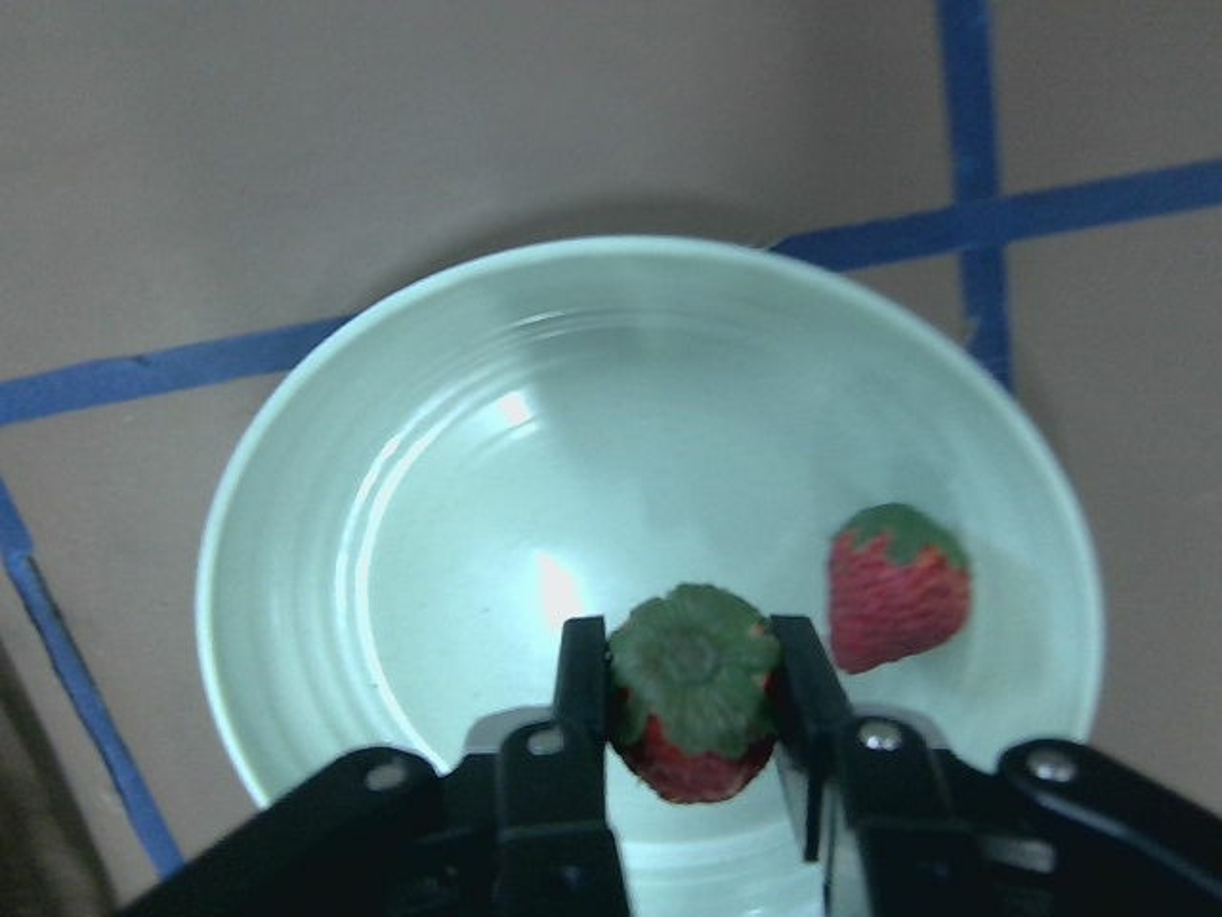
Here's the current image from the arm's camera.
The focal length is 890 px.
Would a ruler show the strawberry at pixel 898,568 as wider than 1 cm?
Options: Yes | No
Yes
